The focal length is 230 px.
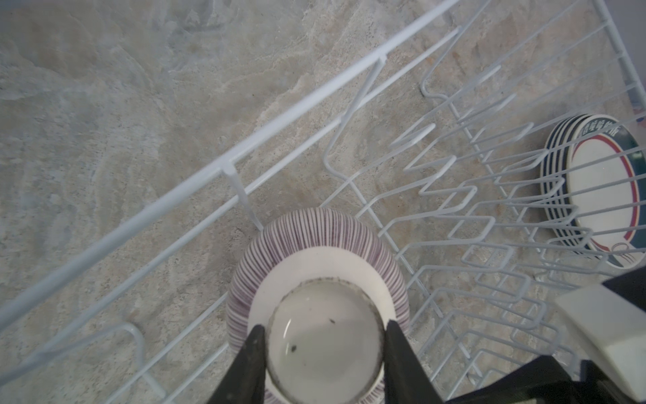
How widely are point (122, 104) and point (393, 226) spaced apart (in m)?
0.250

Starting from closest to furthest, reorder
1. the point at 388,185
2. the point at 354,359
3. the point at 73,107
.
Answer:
the point at 354,359 < the point at 73,107 < the point at 388,185

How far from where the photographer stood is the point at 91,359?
154 millimetres

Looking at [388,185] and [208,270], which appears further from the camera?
[388,185]

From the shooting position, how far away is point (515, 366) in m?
0.270

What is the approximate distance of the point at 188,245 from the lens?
0.176 metres

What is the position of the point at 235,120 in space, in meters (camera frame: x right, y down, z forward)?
(-0.071, -0.069, 0.193)

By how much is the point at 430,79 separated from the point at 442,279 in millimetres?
212

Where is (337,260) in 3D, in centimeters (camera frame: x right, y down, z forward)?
(0.9, 2.3, 10.6)

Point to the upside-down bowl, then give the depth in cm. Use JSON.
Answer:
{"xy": [315, 228], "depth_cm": 11.8}

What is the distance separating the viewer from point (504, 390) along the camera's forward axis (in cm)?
14.9

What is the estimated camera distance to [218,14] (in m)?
0.195

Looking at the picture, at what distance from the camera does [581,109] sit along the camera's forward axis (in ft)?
1.136

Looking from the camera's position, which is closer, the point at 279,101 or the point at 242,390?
the point at 242,390

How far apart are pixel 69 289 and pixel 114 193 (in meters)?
0.065

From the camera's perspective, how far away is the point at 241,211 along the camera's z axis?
189 mm

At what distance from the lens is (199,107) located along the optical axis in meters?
0.185

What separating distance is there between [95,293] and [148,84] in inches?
5.83
